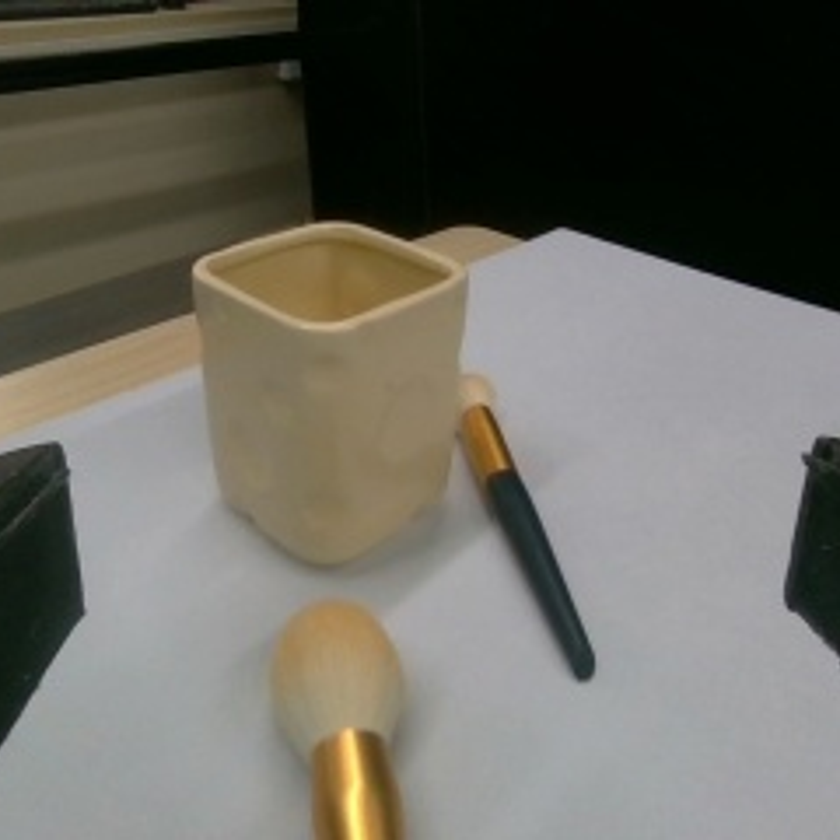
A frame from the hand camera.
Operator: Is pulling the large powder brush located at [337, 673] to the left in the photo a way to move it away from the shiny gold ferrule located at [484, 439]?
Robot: yes
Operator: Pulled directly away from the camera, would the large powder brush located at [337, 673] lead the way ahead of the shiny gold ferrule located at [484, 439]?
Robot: no
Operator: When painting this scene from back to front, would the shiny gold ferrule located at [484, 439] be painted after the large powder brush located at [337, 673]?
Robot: no
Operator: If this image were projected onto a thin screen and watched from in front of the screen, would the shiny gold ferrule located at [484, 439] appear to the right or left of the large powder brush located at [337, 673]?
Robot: right
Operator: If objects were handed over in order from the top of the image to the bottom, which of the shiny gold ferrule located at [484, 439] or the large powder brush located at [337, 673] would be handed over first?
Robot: the shiny gold ferrule
